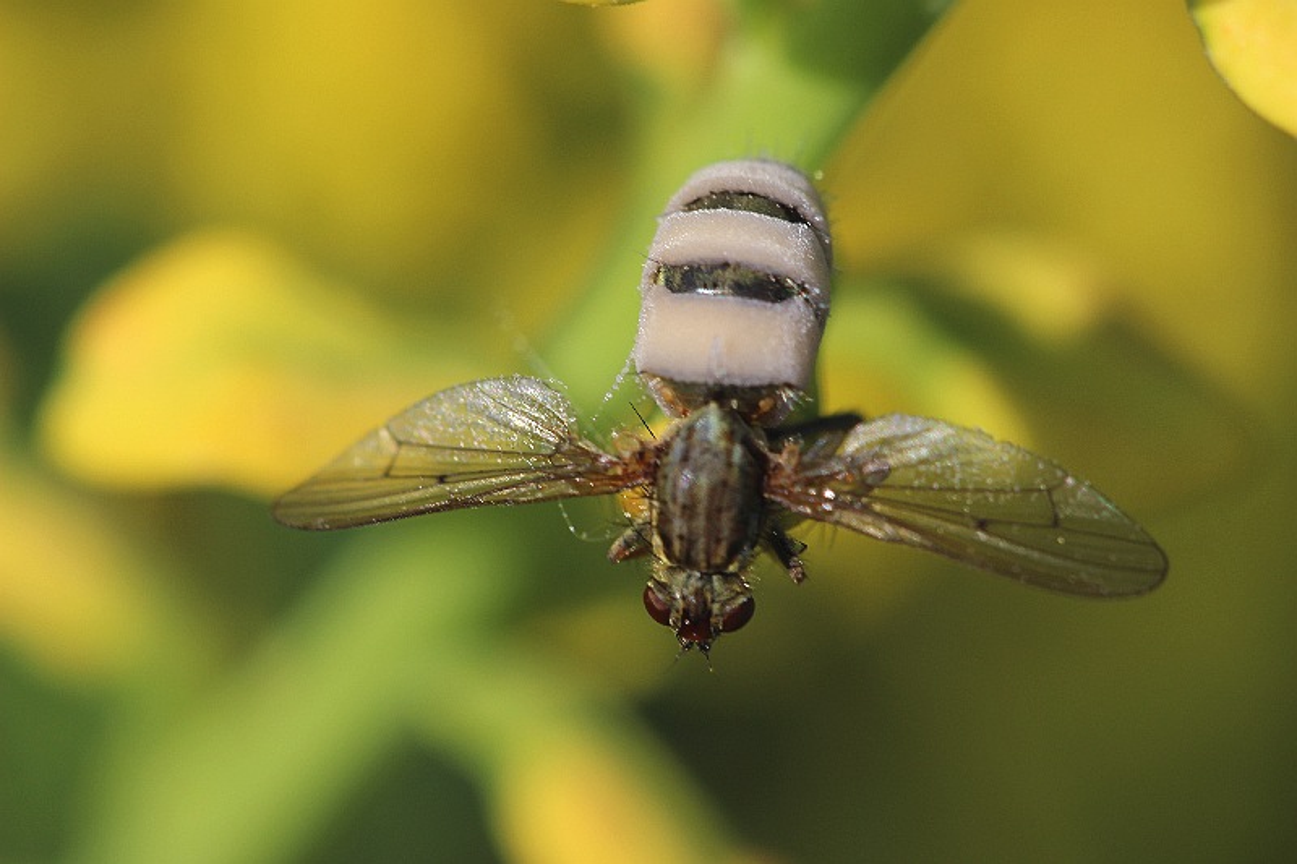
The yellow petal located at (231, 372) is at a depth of 6.4 cm.
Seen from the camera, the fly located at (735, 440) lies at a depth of 6.1 cm.
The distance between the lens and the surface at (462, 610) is 6.5 cm.
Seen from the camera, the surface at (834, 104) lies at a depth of 6.0 cm.
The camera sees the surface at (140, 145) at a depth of 7.6 cm.
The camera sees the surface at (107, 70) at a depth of 7.5 cm.
